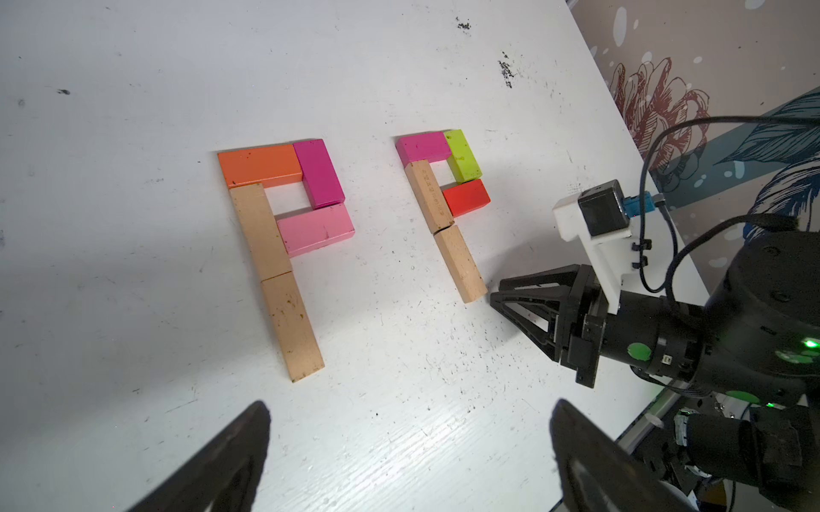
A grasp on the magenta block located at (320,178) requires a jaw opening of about 2.9 centimetres.
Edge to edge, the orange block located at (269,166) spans 3.1 centimetres.
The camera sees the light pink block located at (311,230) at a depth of 24.5 centimetres.
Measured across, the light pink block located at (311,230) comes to 3.1 centimetres.
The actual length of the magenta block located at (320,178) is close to 6.1 centimetres.
